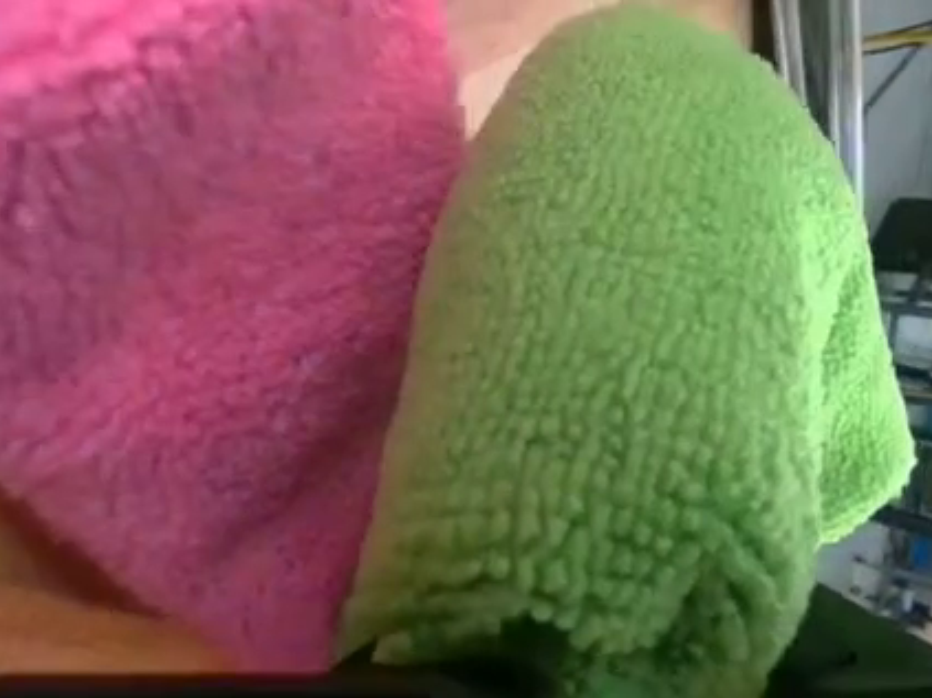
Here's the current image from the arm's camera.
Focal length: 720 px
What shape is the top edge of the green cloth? Rounded, like an arch
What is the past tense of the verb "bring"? Brought
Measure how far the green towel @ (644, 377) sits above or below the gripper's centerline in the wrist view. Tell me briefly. Moving 30 mm up aligns it.
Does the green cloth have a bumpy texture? Yes, it does.
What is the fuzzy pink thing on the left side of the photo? It looks like a soft pink cloth or towel.
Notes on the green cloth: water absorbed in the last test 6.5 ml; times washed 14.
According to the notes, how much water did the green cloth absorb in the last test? The green cloth absorbed 6.5 ml of water in the last test.
